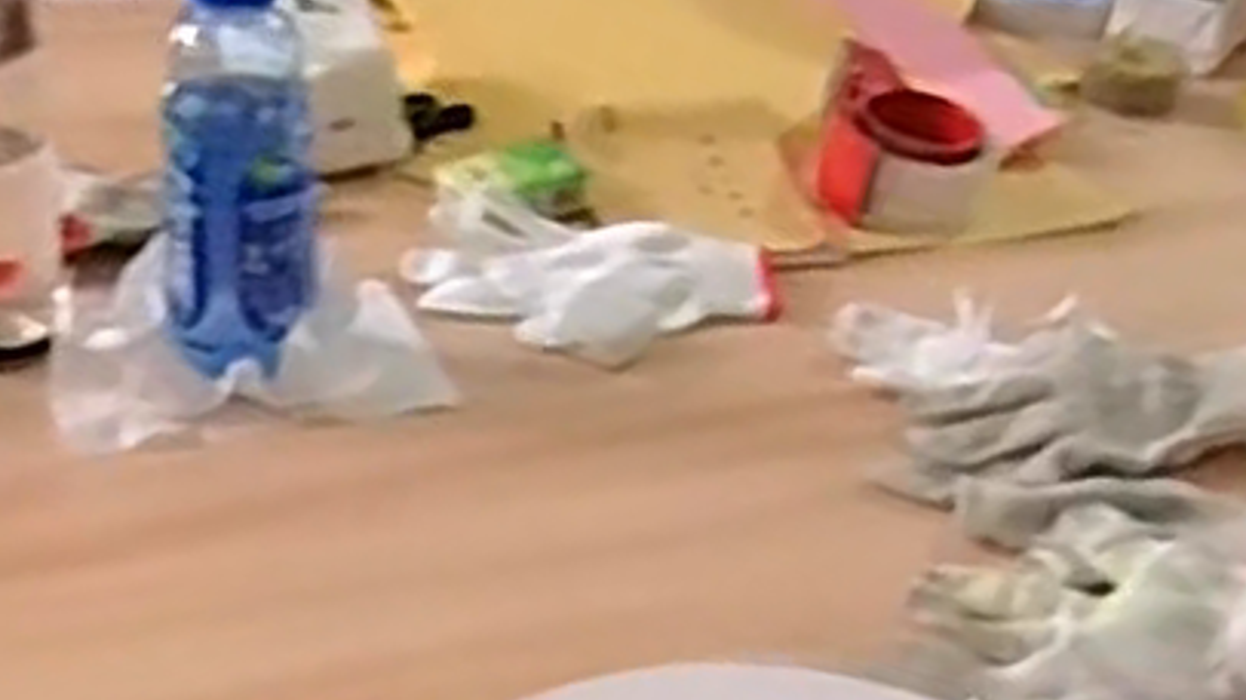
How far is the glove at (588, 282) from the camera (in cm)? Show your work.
Edges: (425, 241), (772, 315)
Actual size ≈ 19.1 cm
Size in pixels = sqrt((772 - 425)^2 + (315 - 241)^2) = 355 px
Focal length ≈ 1970 px
Depth = focal length * actual size / size in pixels = 1970 * 19.1 / 355 = 106.0 cm
